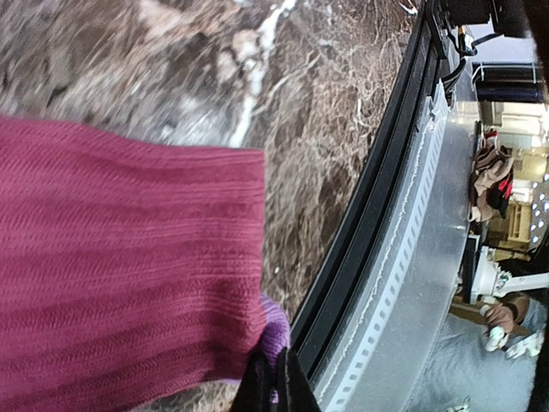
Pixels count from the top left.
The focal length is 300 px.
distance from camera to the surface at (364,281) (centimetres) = 18.2
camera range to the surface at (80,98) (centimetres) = 6.2
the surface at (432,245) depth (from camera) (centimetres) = 29.9
